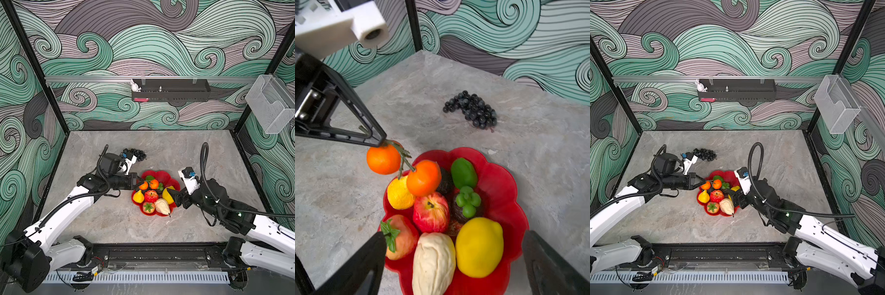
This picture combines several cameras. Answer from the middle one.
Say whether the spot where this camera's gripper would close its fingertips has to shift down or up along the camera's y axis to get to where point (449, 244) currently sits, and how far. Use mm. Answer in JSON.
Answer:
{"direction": "down", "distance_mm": 85}

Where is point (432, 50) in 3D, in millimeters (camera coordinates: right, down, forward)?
(-45, -437, 797)

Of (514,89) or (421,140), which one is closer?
(421,140)

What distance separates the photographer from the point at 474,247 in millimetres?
232

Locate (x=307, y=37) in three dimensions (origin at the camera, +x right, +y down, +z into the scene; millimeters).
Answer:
(-116, -89, 151)

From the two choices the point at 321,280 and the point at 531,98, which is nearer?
the point at 321,280

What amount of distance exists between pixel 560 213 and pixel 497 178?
5.26 inches

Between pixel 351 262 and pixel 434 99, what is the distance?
0.525 meters

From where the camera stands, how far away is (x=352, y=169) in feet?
1.385

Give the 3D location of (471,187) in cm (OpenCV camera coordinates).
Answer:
(5.7, 7.2, 32.1)

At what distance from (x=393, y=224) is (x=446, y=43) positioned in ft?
2.329

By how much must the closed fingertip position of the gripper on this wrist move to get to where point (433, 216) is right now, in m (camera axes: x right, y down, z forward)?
(-0.018, 0.053, 0.170)

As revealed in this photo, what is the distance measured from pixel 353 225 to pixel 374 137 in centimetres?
24.6

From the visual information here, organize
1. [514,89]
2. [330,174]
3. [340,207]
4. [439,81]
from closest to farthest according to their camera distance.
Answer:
1. [340,207]
2. [330,174]
3. [514,89]
4. [439,81]

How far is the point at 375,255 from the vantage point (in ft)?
0.280

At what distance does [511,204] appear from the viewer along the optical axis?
0.285 m

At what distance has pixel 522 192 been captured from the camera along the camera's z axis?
34.0cm

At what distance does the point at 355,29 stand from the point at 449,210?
282 millimetres

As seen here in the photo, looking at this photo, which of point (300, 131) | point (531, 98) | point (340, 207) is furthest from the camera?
point (531, 98)

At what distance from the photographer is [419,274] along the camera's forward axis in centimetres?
22.3

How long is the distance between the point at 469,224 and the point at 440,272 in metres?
0.072

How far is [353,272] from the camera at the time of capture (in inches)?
2.71

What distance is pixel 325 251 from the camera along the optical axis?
32.2 centimetres

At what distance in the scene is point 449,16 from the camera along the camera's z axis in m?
0.633

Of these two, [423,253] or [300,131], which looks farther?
[423,253]

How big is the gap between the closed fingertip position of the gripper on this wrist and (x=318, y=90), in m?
0.162

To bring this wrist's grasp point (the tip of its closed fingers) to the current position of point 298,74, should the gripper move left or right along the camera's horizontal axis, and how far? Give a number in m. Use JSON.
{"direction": "left", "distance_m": 0.116}
